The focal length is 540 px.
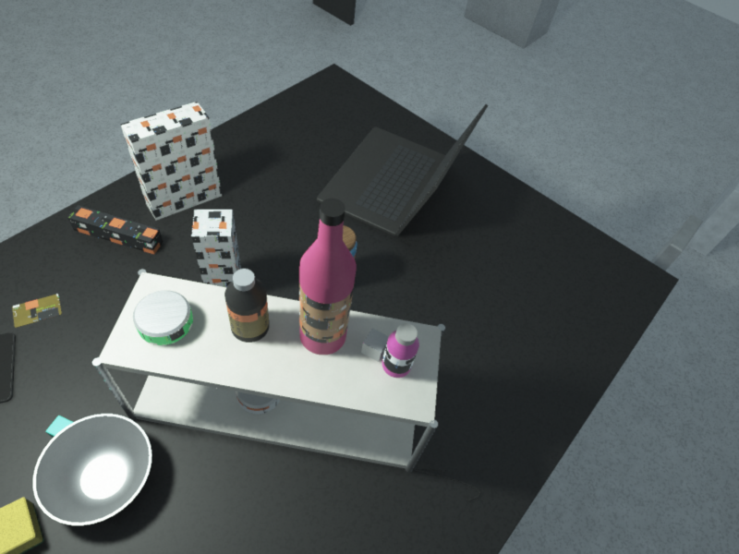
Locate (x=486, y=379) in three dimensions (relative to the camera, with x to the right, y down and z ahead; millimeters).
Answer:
(241, 213, 1124)

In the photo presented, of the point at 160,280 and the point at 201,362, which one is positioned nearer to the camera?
the point at 201,362

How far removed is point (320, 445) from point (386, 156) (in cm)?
80.8

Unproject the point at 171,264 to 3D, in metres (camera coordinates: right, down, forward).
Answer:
(-0.440, -0.028, 1.208)

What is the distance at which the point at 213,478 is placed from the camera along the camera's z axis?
0.954 metres

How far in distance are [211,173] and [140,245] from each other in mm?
229

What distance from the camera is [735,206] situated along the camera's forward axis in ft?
7.590

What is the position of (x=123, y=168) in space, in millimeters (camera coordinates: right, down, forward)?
(-1119, -493, 2474)

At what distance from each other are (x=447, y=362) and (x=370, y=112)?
822 millimetres

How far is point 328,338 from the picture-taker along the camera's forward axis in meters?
0.822

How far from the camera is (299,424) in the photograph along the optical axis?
1011 mm

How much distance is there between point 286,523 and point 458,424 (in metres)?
0.367

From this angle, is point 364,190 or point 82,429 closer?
point 82,429

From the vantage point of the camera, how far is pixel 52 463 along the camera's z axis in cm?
90.5

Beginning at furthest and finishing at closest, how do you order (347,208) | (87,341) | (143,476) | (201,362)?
(347,208) → (87,341) → (143,476) → (201,362)

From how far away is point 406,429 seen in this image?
3.368 ft

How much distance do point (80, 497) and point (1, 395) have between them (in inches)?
10.05

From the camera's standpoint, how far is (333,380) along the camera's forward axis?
0.840 m

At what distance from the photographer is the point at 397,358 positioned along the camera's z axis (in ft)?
2.641

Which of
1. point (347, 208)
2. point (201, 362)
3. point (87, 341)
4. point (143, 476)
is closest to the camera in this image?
point (201, 362)

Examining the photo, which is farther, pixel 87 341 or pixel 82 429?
pixel 87 341

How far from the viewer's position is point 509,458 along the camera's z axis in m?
1.032

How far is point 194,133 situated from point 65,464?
68.3 cm
